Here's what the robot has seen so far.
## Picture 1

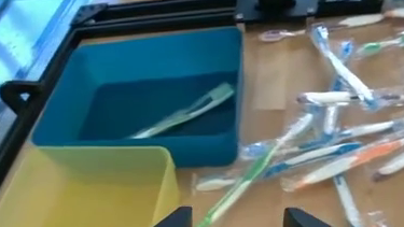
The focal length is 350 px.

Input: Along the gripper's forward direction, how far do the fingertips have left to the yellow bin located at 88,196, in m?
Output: 0.298 m or so.
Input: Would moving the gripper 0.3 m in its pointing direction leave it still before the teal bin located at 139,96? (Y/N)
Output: Y
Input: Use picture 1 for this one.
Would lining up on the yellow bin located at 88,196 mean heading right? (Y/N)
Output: N
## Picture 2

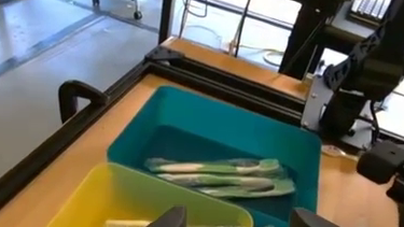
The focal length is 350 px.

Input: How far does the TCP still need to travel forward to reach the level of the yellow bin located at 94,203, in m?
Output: 0.261 m ahead.
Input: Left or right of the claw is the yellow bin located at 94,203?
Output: Should be left.
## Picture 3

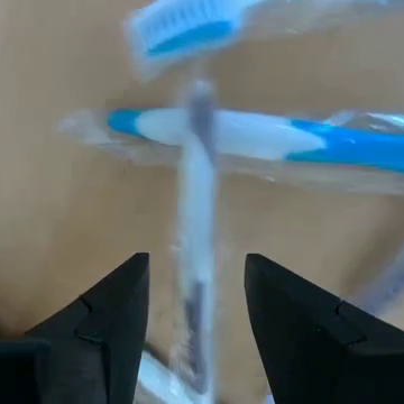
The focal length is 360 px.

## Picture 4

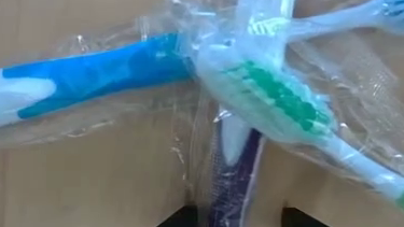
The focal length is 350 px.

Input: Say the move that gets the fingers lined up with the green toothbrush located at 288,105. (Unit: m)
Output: Jog 0.009 m to the right and 0.041 m up.
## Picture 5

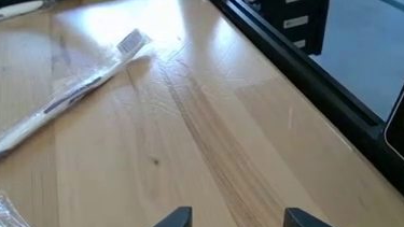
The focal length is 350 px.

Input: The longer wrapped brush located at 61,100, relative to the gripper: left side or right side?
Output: Pretty sure it's left.
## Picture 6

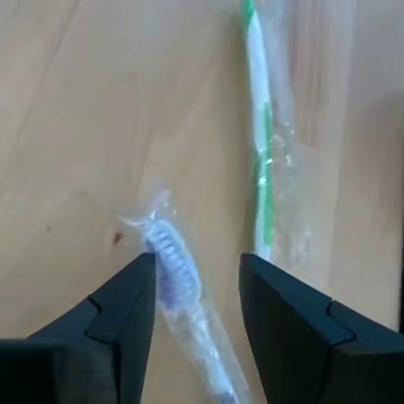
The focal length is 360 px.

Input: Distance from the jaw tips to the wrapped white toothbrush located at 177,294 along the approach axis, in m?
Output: Still 0.017 m.
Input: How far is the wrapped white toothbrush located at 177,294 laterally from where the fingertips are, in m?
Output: 0.005 m to the left or so.
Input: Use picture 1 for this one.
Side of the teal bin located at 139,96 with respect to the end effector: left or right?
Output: Left!
